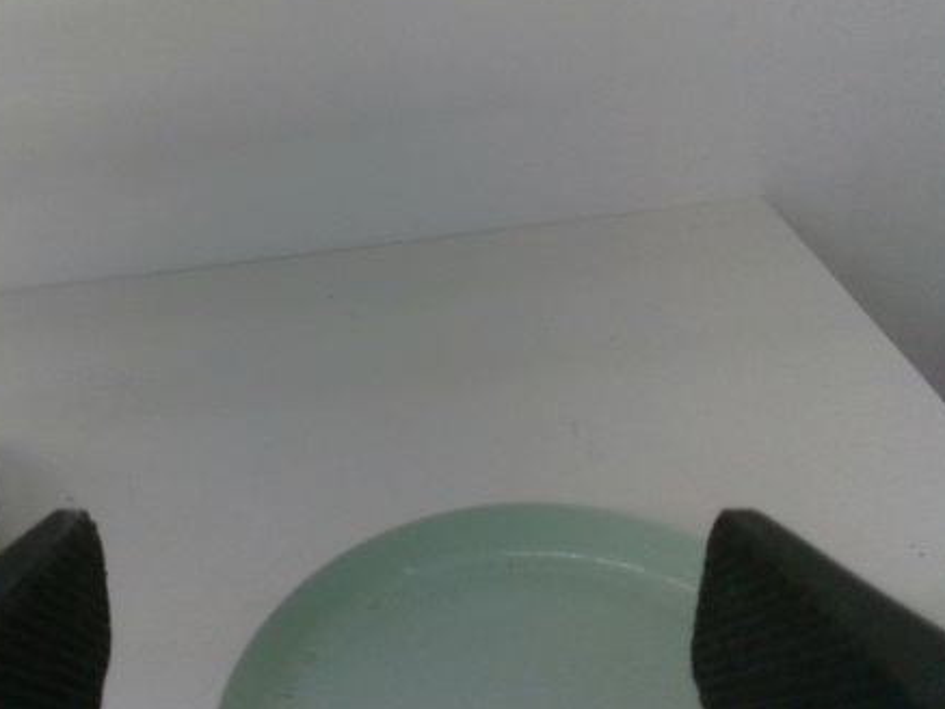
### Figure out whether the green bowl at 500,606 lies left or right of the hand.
Looks like right.

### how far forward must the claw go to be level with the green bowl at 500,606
Around 18.6 centimetres to go.

